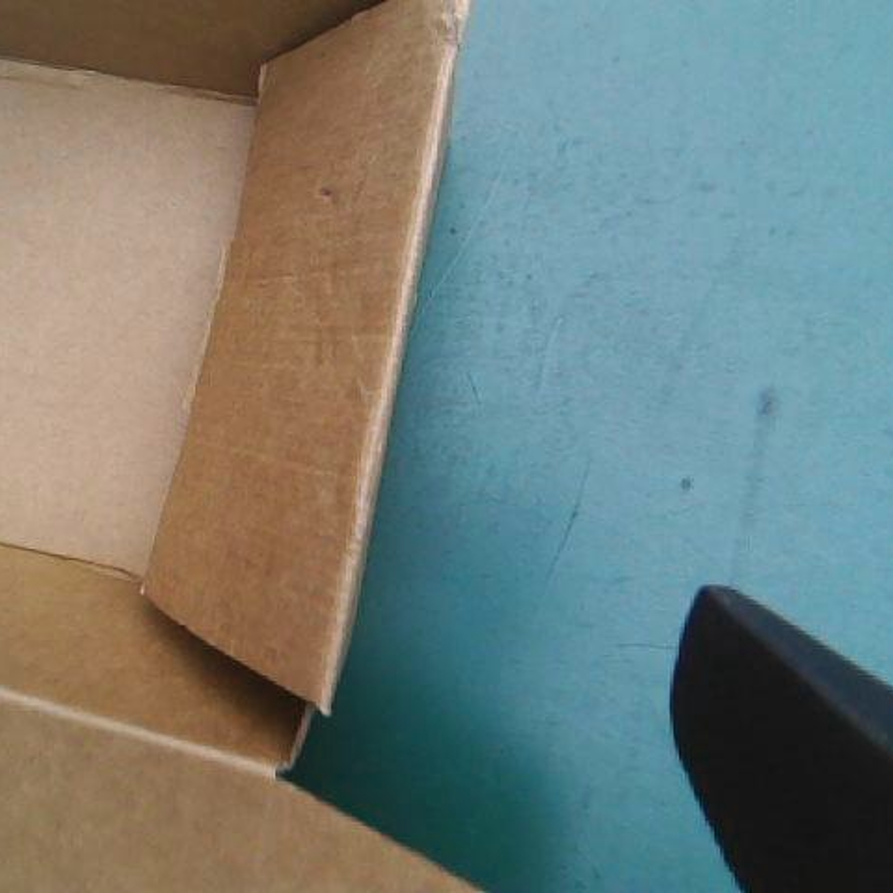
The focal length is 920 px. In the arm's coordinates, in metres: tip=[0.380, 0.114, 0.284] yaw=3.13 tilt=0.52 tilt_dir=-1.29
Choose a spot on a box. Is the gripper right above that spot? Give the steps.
Box: pixel (80, 367)
Spot straight below the gripper: (412, 573)
Error right in the picture ≈ -0.122 m
Error up in the picture ≈ 0.072 m
Picture right, in the arm's axes = (cos(yaw), sin(yaw)) = (cos(3.13), sin(3.13)) = (-1.000, 0.012)
Picture up, in the arm's axes = (-sin(yaw), cos(yaw)) = (-0.012, -1.000)
Move = error right × picture right + error up × picture up = -0.122 × (-1.000, 0.012) + 0.072 × (-0.012, -1.000) = (0.121, -0.073) m
Goal = tip + move = (0.380, 0.114) + (0.121, -0.073) = (0.501, 0.041) m
Length of the move = √(0.121² + (-0.073)²) = 0.141 m
Lined up (within 0.02 m)? 0.141 ≥ 0.02, so no
